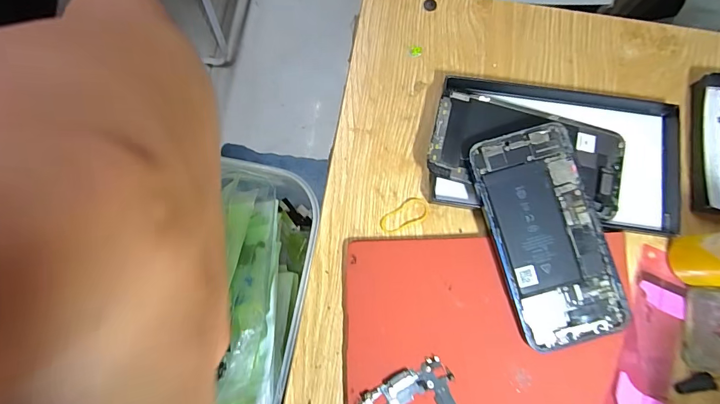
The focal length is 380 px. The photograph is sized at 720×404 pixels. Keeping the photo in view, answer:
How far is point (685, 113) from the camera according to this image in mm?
294

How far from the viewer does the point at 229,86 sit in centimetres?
111.4

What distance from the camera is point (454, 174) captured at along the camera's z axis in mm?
266

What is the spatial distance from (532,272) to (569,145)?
91 mm

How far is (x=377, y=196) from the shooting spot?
28.1 centimetres

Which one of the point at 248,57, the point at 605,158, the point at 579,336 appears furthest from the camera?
the point at 248,57

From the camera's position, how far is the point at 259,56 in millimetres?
1143

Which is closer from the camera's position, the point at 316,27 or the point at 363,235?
the point at 363,235

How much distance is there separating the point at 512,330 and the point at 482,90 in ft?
0.569

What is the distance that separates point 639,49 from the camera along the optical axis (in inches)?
11.77

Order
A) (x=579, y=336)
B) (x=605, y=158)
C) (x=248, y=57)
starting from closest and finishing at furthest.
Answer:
(x=579, y=336) → (x=605, y=158) → (x=248, y=57)

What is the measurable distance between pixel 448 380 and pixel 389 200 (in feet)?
0.422

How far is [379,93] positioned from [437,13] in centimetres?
8.4

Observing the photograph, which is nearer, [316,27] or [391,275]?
[391,275]

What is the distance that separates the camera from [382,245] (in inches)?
10.59

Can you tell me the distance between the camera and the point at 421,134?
29.0 cm

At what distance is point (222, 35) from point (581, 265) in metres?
1.124

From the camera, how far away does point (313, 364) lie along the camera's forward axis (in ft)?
0.856

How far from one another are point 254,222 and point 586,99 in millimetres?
278

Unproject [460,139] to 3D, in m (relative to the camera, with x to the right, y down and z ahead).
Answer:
(0.073, -0.045, 0.271)

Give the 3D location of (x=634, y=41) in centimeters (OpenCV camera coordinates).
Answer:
(21.8, -12.8, 30.0)

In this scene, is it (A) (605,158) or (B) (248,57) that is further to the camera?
(B) (248,57)

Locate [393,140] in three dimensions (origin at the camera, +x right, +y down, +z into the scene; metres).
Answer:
(0.026, -0.047, 0.288)
